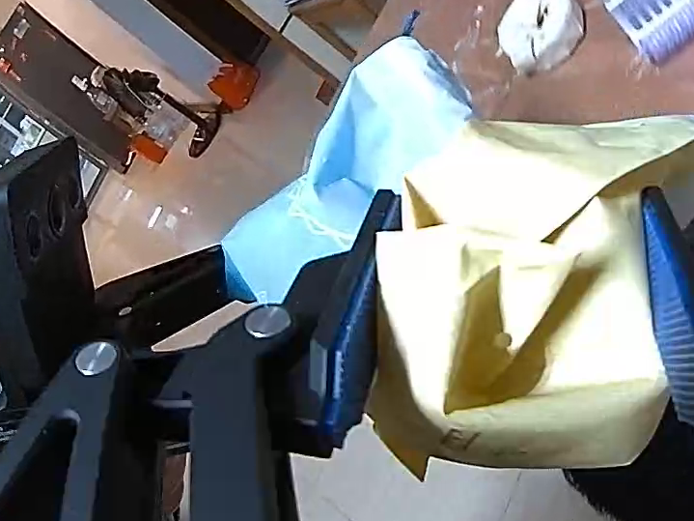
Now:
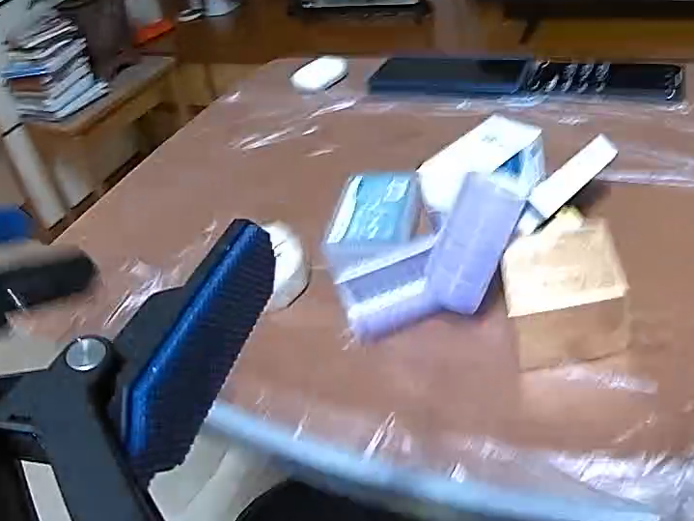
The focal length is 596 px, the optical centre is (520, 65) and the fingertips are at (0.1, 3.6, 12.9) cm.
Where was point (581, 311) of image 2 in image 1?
out of view
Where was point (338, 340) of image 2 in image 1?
[629, 72]
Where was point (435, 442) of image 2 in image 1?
out of view
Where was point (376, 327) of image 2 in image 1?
[663, 46]
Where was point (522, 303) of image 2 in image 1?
out of view
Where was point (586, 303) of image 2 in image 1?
out of view
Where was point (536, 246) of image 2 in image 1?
out of view
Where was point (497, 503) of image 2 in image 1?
out of view
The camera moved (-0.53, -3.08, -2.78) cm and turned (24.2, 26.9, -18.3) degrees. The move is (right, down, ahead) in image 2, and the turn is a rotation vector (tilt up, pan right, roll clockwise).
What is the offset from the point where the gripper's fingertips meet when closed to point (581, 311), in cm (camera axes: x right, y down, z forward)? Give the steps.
Same point in image 1: out of view, so can't triangulate
Depth ≈ 27.2 cm
Right of the camera ≈ 3.0 cm
Down from the camera ≈ 12.0 cm
From the fingertips = (right, down, depth) - fingertips = (3.0, 12.0, 27.2) - (0.1, 3.6, 12.9) = (2.9, 8.4, 14.3) cm
Between the fingers? no
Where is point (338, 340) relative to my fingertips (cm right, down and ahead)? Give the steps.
Same point in image 1: (629, 72)
Lens distortion: too large to triangulate
Depth ≈ 30.8 cm
Right of the camera ≈ -10.5 cm
Down from the camera ≈ 15.9 cm
From the fingertips = (right, down, depth) - fingertips = (-10.5, 15.9, 30.8) - (0.1, 3.6, 12.9) = (-10.6, 12.3, 17.9) cm
Between the fingers? no
